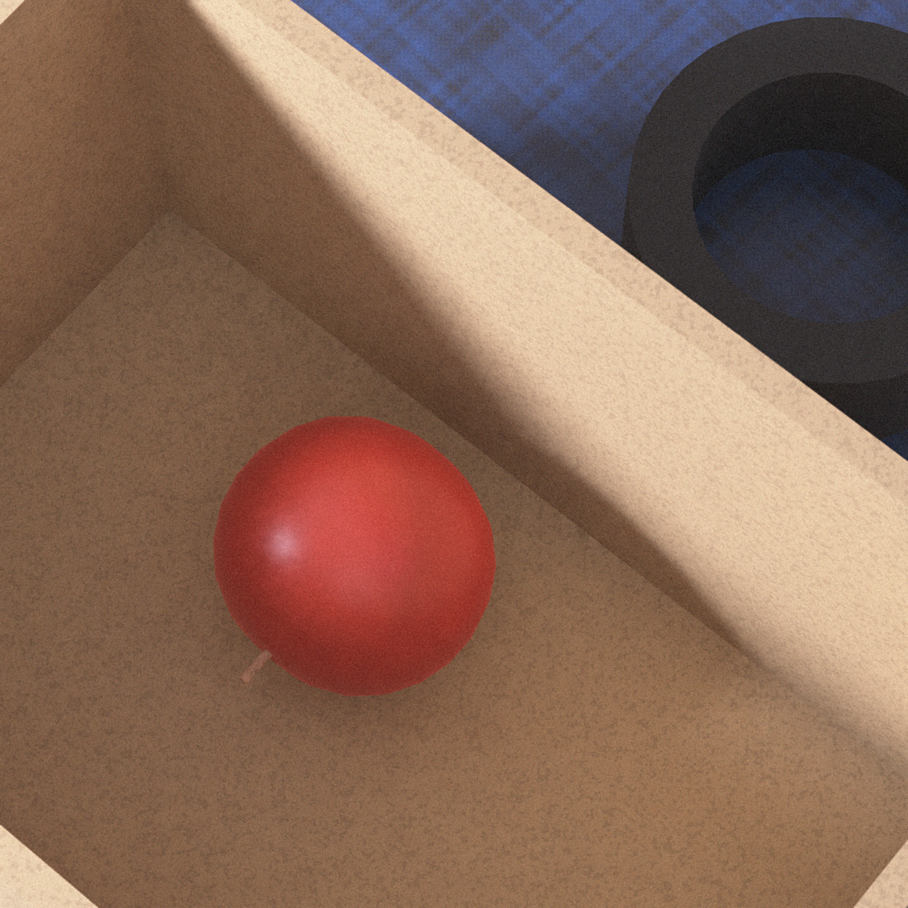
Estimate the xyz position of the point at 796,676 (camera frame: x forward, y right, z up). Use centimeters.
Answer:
(86.0, 9.2, -5.9)

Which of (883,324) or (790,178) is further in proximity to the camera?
(790,178)

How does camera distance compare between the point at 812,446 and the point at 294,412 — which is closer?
the point at 812,446

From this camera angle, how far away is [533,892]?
0.854 m

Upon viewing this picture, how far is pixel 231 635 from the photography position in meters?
0.879

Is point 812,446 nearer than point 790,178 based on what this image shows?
Yes

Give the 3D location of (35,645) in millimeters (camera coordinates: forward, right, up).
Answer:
(878, -114, -52)

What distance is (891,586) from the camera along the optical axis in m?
0.760

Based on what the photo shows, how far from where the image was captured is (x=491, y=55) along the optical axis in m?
0.947

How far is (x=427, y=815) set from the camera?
2.825 feet

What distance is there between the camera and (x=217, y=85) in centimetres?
81.5

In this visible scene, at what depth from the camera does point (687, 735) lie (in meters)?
0.869

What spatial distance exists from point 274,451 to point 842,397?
156 millimetres

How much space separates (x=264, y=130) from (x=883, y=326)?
177 millimetres

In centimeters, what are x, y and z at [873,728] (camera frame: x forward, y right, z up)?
(85.0, 11.1, -7.3)

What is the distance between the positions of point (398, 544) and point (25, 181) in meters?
0.135

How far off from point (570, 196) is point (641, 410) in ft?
0.522

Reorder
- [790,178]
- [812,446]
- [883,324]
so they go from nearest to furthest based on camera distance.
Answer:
[812,446], [883,324], [790,178]

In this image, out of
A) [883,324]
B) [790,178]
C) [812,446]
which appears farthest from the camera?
[790,178]

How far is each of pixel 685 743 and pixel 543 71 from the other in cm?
20.9

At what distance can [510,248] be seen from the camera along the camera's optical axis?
76.1 cm

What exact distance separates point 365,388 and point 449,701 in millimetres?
95

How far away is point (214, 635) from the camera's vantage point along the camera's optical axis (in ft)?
2.884
